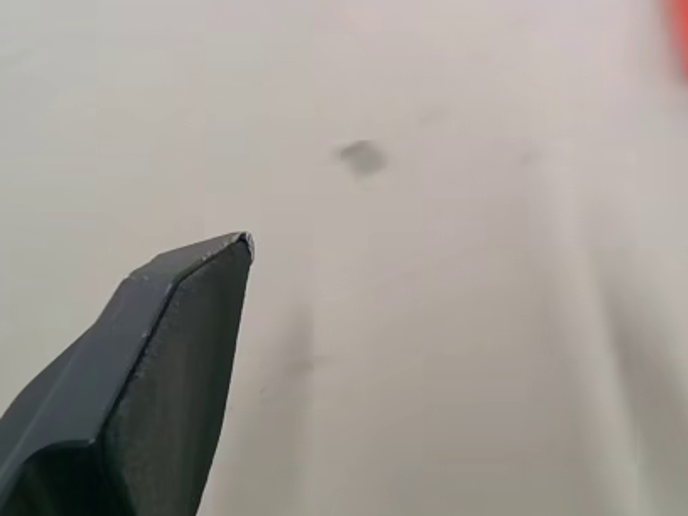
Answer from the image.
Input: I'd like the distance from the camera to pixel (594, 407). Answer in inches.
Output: 5.8 in
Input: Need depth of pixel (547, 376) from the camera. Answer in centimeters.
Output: 15.2 cm
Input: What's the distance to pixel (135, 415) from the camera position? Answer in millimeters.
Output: 66 mm
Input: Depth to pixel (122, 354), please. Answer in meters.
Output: 0.068 m
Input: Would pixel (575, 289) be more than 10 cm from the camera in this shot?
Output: Yes
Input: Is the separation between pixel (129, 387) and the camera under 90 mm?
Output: Yes
